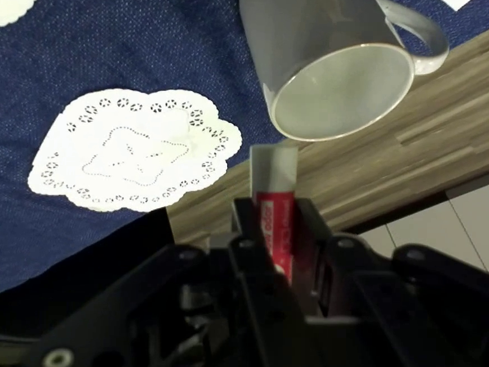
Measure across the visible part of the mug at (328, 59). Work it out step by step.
Real span ≈ 12.6 cm
Edges: (253, 59), (444, 59)
Apparent span = 444 - 253 = 191 px
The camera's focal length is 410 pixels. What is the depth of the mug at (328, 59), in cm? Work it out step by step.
Distance from the camera = focal length × real span / apparent span = 410 × 12.6 / 191 = 27.0 cm
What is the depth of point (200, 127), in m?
0.47
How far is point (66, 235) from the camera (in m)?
0.65
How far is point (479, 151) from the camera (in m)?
2.34
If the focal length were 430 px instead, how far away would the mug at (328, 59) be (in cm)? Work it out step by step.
Distance from the camera = focal length × real span / apparent span = 430 × 12.6 / 191 = 28.4 cm
